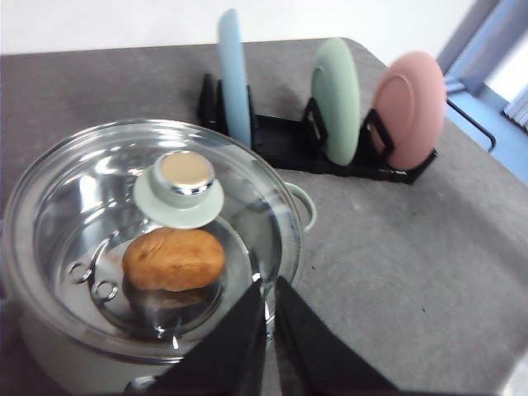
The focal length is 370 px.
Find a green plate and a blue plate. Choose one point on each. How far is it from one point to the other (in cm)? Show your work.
Green plate: at (334, 77), depth ~ 53.4 cm
Blue plate: at (229, 45), depth ~ 46.3 cm
Gap across the image ~ 14.1 cm
Depth gap = 53.4 - 46.3 = 7.1 cm
Straight-line distance = sqrt(gap across the image**2 + depth gap**2) = sqrt(14.1**2 + 7.1**2) = 15.8 cm
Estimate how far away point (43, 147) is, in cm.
50.2
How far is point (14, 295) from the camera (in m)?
0.264
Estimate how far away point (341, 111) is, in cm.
54.6
